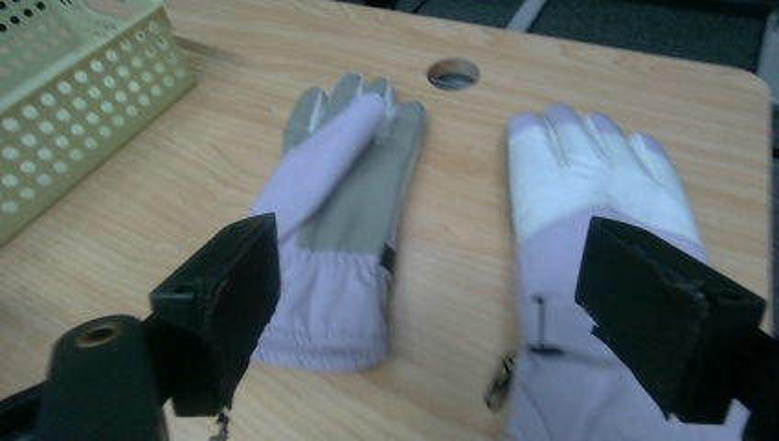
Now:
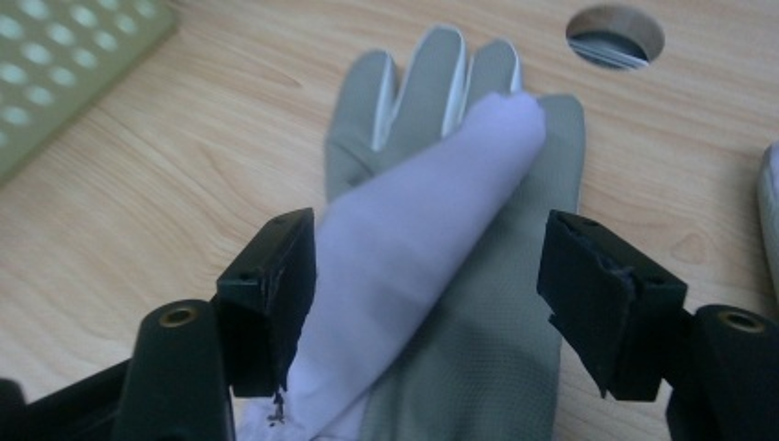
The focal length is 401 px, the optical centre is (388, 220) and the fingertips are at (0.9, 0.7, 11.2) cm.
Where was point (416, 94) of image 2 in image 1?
[334, 105]
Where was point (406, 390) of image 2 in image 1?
[320, 227]
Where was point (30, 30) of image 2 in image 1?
[120, 83]
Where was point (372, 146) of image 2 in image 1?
[309, 130]
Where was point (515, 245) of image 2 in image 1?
[379, 168]
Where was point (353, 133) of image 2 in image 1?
[299, 125]
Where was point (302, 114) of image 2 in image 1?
[272, 125]
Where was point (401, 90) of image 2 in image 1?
[327, 105]
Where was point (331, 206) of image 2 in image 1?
[283, 158]
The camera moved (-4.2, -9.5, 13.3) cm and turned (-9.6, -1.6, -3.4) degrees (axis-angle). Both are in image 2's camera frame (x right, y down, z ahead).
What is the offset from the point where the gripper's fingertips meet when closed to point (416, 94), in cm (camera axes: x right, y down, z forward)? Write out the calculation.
Match in image 1: (334, 105)
Lens distortion: small
Without the rotation = (334, 105) rotated by (9.6, 1.6, 3.4) degrees = (352, 25)
Shift in y = 25 - 94 = -69 px
Pixels from centre = 25 - 220 = -195 px
Depth = (focal length * move down - pixels from centre * move ahead) / shift = (401 * (-9.5) - (-195) * 13.3) / (-69) = (-3809.5 - (-2593.5)) / (-69) = -1216 / (-69) = 17.6 cm
Right of the camera = (x - centre x) * depth / focal length = (416 - 388) * 17.6 / 401 = 1.2 cm
Down from the camera = (y - centre y) * depth / focal length = (94 - 220) * 17.6 / 401 = -5.5 cm
From the fingertips = (right, down, depth) - fingertips = (1.2, -5.5, 17.6) - (0.9, 0.7, 11.2) = (0.3, -6.2, 6.4) cm
Between the fingers? no
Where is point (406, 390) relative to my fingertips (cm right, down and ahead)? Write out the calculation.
Match in image 1: (320, 227)
Lens distortion: small
Without the rotation = (320, 227) rotated by (9.6, 1.6, 3.4) degrees = (332, 156)
Shift in y = 156 - 390 = -234 px
Pixels from centre = 156 - 220 = -64 px
Depth = (focal length * move down - pixels from centre * move ahead) / shift = (401 * (-9.5) - (-64) * 13.3) / (-234) = (-3809.5 - (-851.2)) / (-234) = -2958.3 / (-234) = 12.6 cm
Right of the camera = (x - centre x) * depth / focal length = (406 - 388) * 12.6 / 401 = 0.6 cm
Down from the camera = (y - centre y) * depth / focal length = (390 - 220) * 12.6 / 401 = 5.3 cm
From the fingertips = (right, down, depth) - fingertips = (0.6, 5.3, 12.6) - (0.9, 0.7, 11.2) = (-0.3, 4.6, 1.4) cm
Between the fingers? no
